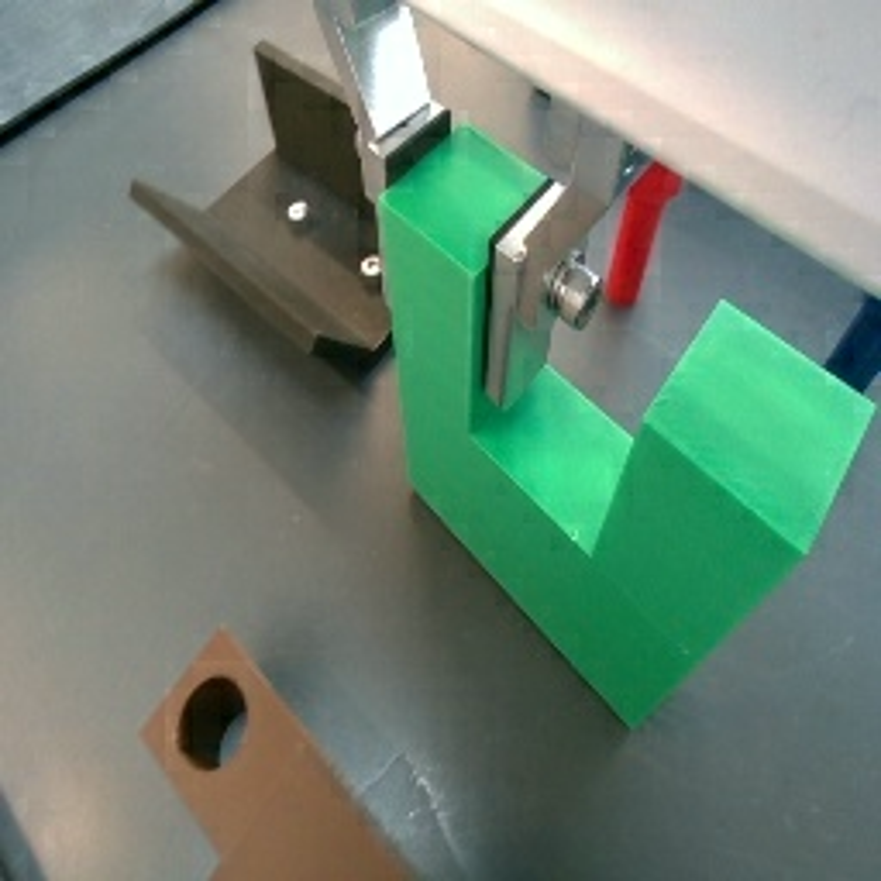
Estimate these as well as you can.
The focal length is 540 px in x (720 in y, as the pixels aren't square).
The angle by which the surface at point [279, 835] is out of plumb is 87 degrees.
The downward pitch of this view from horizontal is 56 degrees.
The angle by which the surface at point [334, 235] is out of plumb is 90 degrees.
